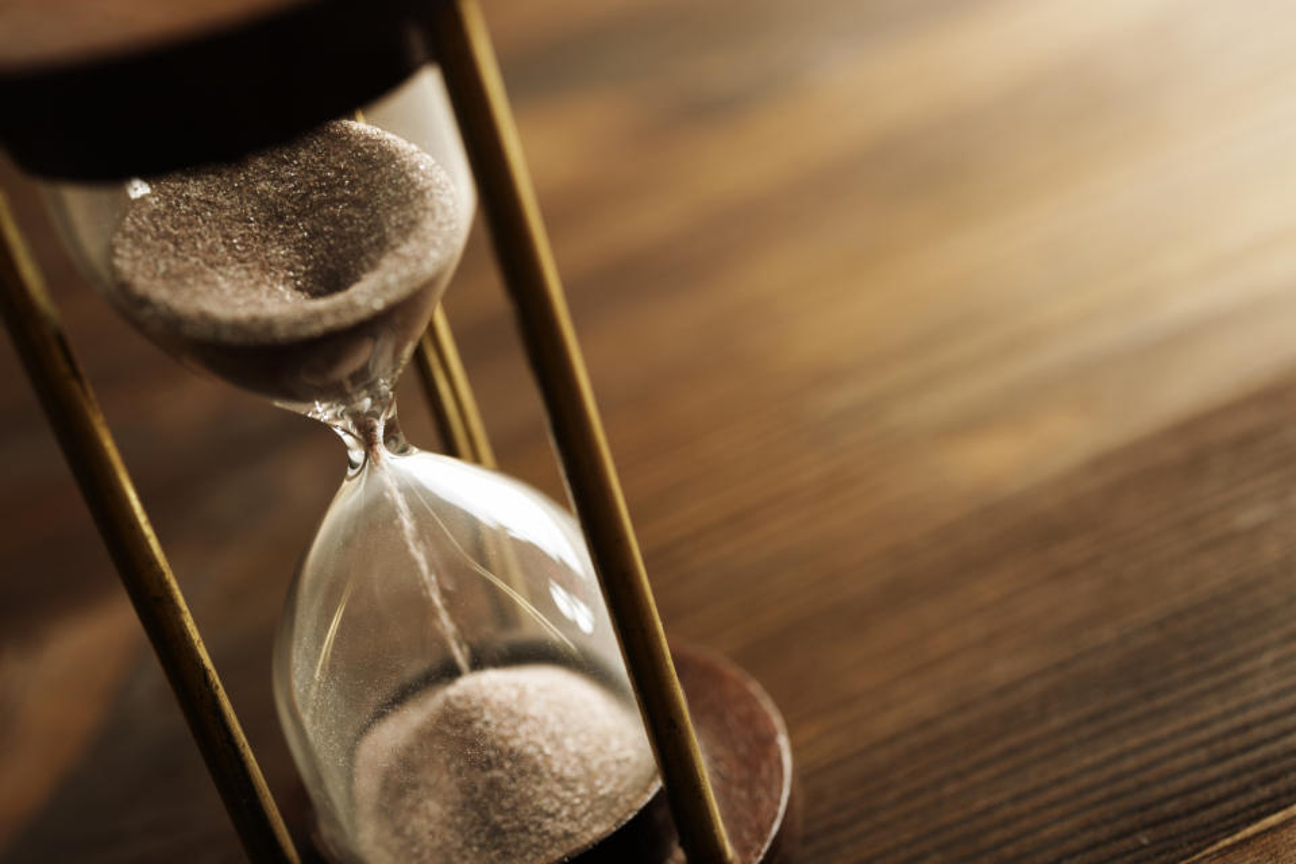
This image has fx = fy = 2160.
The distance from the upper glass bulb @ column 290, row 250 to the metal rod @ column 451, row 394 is 0.069 m.
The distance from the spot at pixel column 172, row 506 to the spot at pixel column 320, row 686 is 0.152 m.
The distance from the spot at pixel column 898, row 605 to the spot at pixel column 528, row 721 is 0.084 m.
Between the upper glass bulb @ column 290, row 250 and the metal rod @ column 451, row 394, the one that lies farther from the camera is the metal rod.
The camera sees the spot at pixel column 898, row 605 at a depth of 0.374 m.
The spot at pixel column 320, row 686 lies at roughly 0.312 m from the camera.
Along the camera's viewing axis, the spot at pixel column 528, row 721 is 0.317 m out.
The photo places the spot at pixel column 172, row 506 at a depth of 0.453 m.
